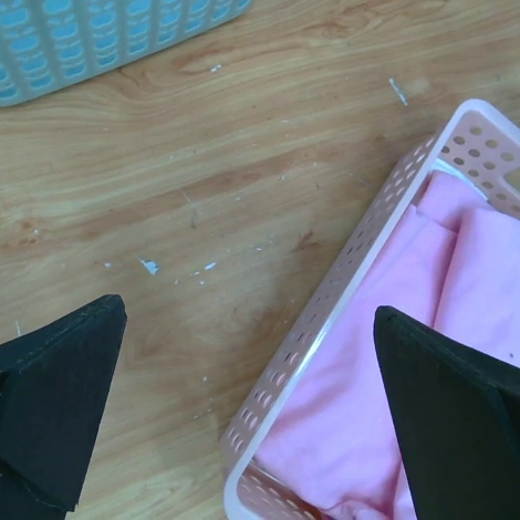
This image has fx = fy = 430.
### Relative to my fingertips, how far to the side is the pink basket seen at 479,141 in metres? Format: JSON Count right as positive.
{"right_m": 0.157}

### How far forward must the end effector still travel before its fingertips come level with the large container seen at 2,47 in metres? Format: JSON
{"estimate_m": 0.139}

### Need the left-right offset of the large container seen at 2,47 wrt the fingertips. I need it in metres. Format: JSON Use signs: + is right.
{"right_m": -0.129}

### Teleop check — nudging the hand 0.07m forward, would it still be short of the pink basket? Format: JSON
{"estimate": true}

